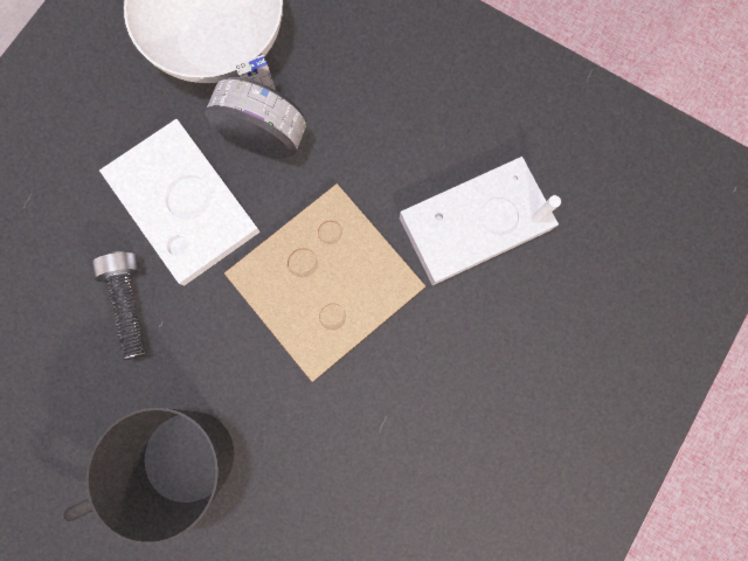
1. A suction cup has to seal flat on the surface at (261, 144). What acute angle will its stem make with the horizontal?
0 degrees
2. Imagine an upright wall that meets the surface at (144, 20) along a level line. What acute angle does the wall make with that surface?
30 degrees
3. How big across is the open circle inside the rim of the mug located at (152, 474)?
9.2cm
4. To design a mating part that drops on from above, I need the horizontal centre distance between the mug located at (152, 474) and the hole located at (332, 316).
17.6cm
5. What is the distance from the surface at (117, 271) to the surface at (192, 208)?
8.8cm
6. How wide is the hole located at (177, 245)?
2.0cm
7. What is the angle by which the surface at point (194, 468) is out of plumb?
90 degrees
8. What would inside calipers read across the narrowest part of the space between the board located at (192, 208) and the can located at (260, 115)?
2.6cm
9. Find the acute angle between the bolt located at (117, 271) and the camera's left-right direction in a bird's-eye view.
74 degrees
